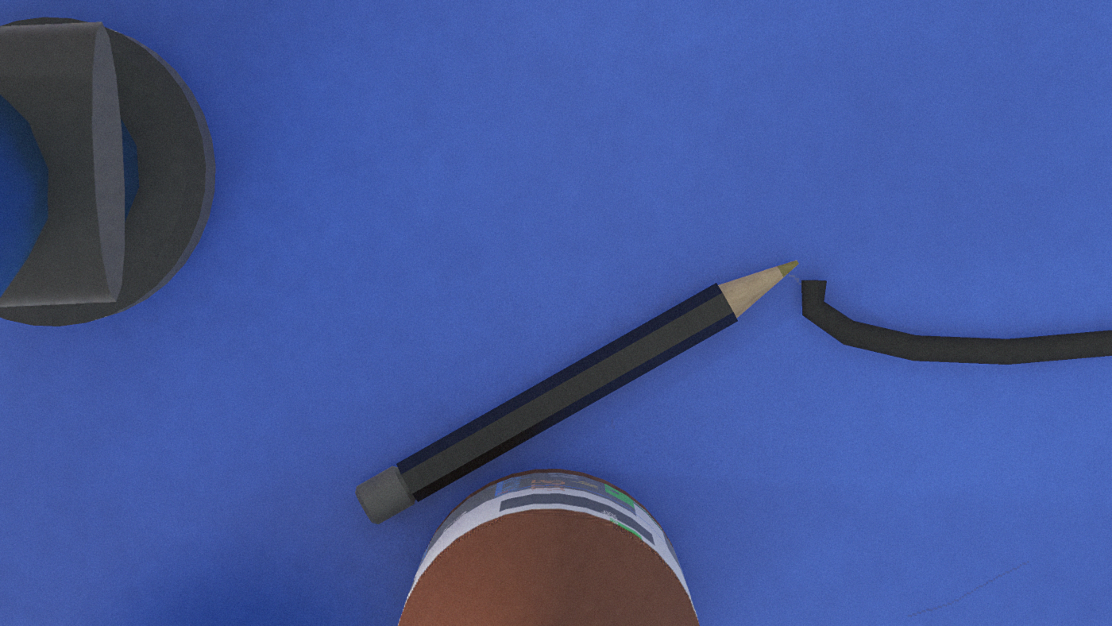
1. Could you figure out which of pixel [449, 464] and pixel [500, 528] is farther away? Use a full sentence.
Comparing pixel [500, 528] and pixel [449, 464], the more distant object is pixel [449, 464].
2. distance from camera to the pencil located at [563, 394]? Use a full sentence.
Judging by eye, the pencil located at [563, 394] is 958 mm from the camera.
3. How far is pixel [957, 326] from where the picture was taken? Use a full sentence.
The depth at pixel [957, 326] is 967 mm.
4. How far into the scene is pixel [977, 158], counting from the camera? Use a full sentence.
The distance from the camera to pixel [977, 158] is 965 mm.
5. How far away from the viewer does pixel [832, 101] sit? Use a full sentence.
Judging by eye, pixel [832, 101] is 965 mm from the camera.
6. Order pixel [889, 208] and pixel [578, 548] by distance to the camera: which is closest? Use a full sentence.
Comparing pixel [889, 208] with pixel [578, 548], the nearer to the camera is pixel [578, 548].
